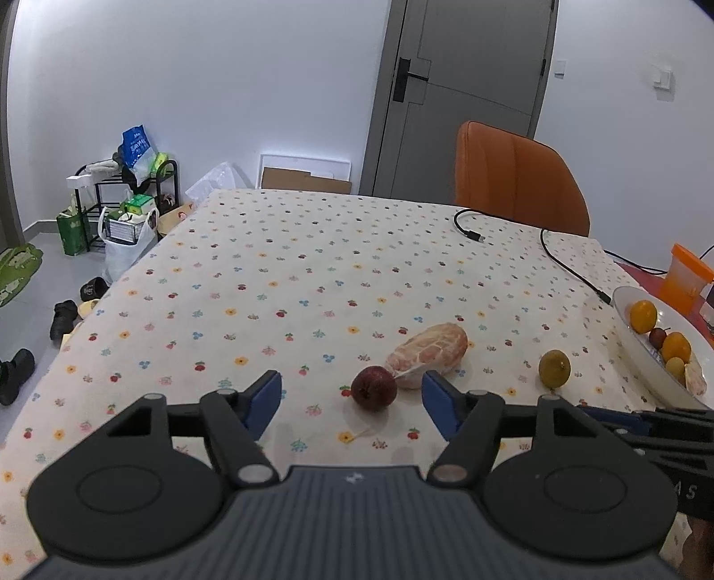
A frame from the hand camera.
(1) How far from the spot at 578,80 is the dark red fruit at 374,387 (mm)? Roughly is fine.
Solution: ~1719 mm.
(2) How far from the spot at 272,43 is the spot at 523,361 (mm)? Roughly is fine.
Solution: ~1671 mm.
(3) How far from the spot at 470,219 is the spot at 470,368 (mm)? Roughly is fine.
Solution: ~326 mm.
